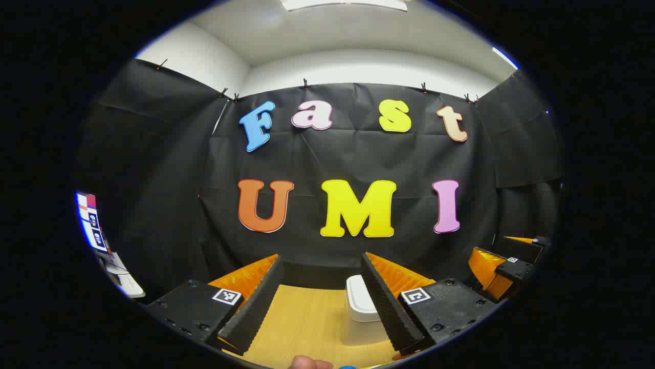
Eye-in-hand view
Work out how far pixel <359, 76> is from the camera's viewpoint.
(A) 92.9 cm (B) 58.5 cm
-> A
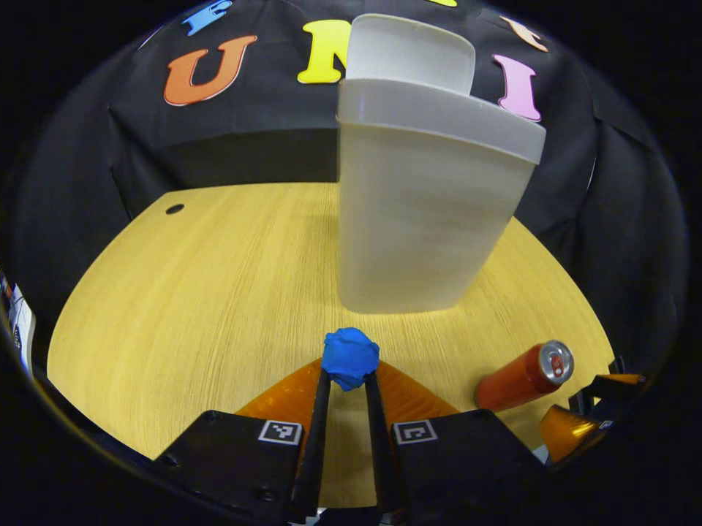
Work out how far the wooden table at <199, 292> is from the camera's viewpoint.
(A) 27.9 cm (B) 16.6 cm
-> A
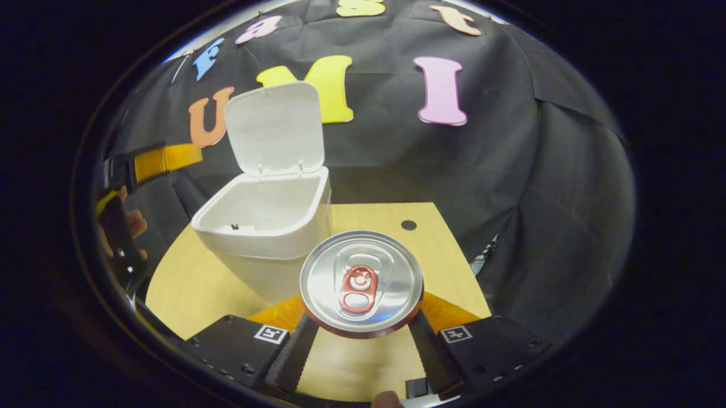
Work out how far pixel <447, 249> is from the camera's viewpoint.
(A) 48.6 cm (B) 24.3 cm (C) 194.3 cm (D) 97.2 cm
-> A
